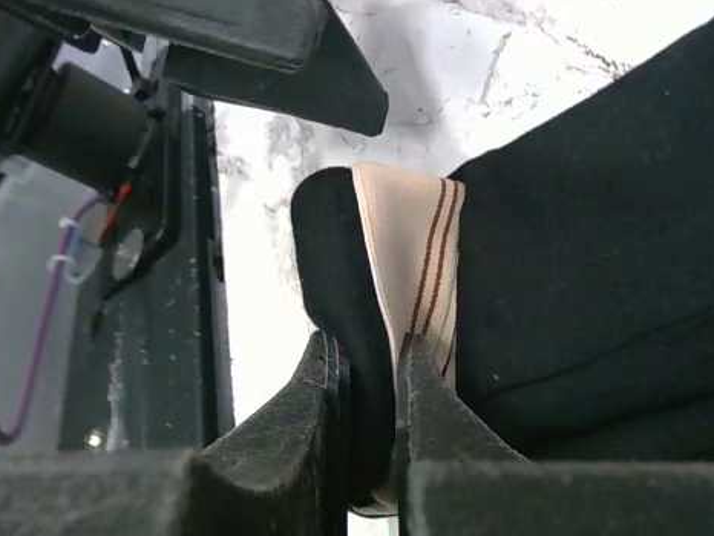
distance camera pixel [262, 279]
9.5 inches.
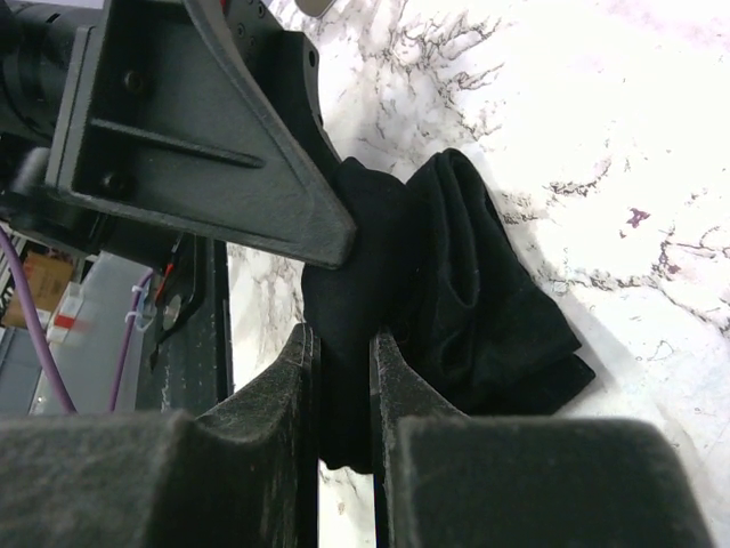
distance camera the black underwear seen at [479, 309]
5.6 inches.
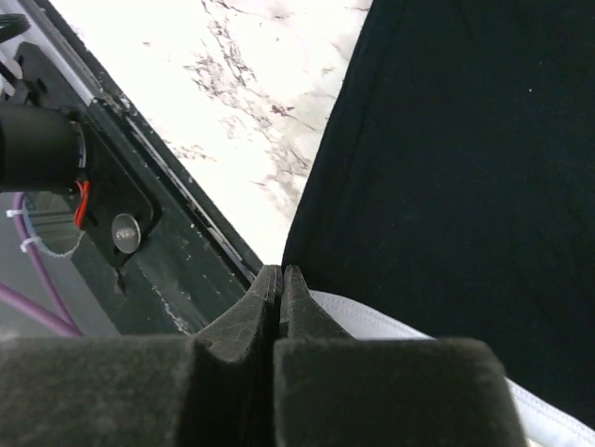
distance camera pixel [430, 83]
6.7 inches.
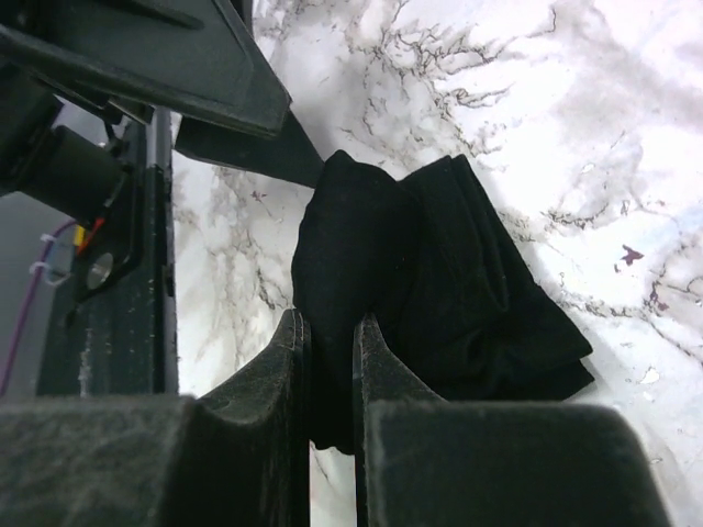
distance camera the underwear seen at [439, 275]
5.8 inches.
